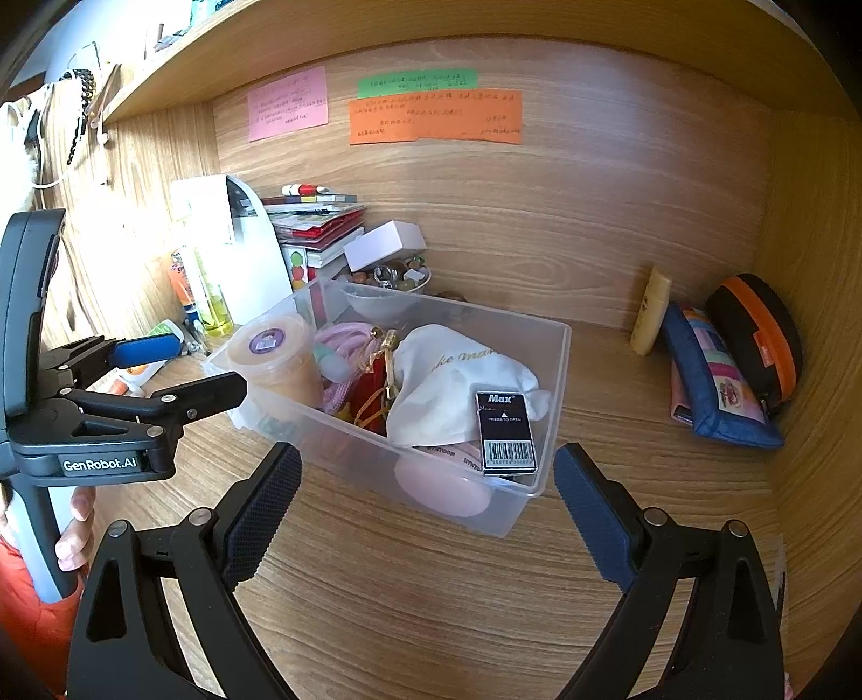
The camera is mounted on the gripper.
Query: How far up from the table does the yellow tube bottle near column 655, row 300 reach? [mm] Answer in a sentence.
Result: It's 98 millimetres tall.
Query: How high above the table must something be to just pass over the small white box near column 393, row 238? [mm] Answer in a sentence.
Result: Its top is 117 millimetres up.
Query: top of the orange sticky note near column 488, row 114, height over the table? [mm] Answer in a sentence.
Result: It reaches 261 millimetres.
